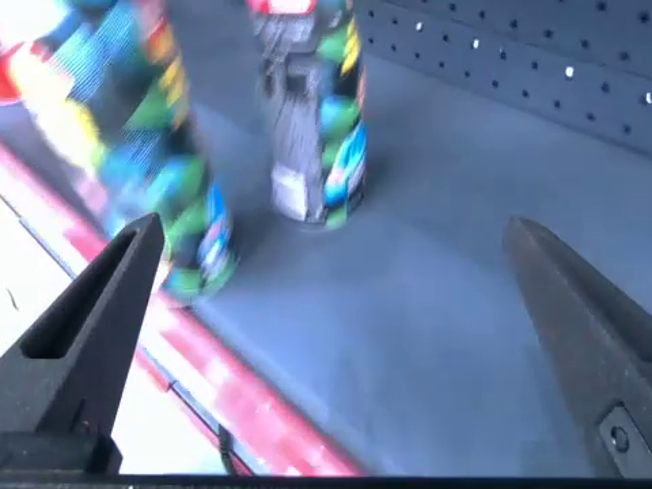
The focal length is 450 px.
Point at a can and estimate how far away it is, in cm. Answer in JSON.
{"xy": [313, 76], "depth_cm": 20.5}
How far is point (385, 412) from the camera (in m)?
0.217
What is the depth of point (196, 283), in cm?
25.1
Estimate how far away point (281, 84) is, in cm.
21.1
